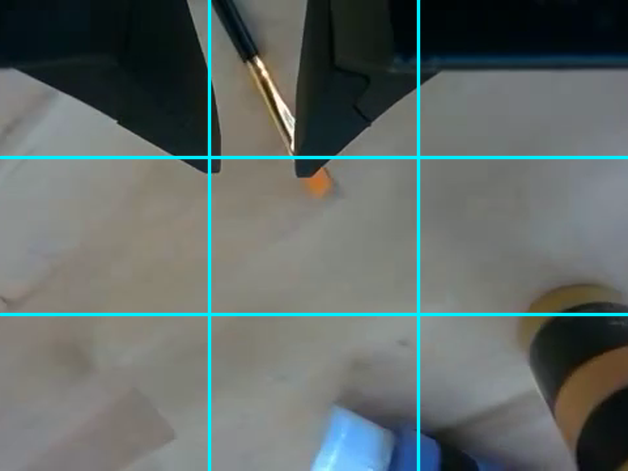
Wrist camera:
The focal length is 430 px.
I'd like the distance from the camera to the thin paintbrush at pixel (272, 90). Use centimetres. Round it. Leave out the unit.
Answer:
14
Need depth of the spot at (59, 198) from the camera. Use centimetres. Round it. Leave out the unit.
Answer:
17
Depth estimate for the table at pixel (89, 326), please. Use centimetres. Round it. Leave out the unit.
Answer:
19
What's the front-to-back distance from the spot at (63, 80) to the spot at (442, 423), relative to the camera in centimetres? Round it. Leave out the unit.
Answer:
10
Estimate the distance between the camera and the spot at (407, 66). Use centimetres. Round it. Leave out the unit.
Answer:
4
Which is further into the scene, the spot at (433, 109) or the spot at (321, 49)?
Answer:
spot at (433, 109)
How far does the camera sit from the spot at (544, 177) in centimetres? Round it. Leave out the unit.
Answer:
13
